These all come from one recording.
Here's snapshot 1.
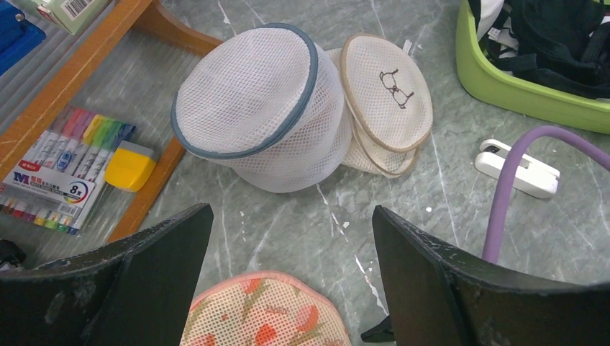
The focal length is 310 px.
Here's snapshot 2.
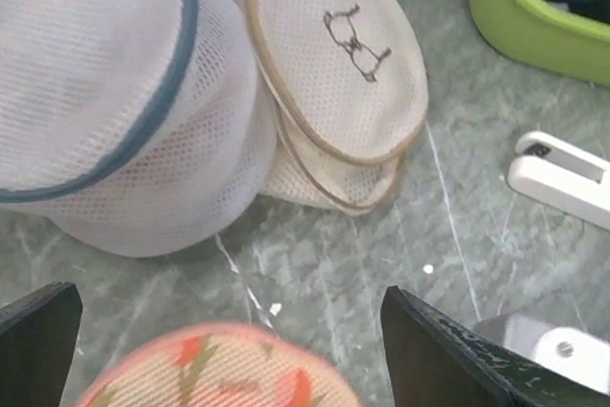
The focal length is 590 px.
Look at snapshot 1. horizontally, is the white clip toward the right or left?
right

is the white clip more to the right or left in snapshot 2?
right

